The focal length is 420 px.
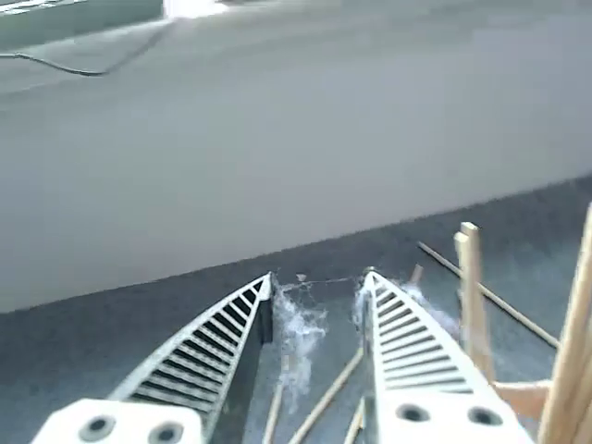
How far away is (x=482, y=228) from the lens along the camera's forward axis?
0.56 meters

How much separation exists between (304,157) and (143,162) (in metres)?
0.18

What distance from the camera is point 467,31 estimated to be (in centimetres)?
45.5

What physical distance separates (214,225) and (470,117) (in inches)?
13.42

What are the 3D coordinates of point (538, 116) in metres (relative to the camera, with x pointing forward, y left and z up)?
(0.535, -0.314, 0.127)

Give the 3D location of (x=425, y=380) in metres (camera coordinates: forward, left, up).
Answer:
(0.085, -0.027, -0.033)

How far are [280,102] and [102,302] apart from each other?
0.33 metres

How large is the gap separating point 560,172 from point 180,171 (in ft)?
1.71

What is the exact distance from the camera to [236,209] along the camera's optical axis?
0.52 m

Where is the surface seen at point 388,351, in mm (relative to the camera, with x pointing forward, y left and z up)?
(93, -22, -30)

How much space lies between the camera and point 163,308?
50.4 cm

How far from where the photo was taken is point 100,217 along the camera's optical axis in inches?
19.31

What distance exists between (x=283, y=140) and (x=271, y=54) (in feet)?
0.30

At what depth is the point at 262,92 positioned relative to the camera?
1.449ft

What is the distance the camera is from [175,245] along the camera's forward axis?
527 millimetres

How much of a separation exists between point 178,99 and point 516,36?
1.237ft

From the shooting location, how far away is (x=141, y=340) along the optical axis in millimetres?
468

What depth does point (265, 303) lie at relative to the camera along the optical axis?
124mm
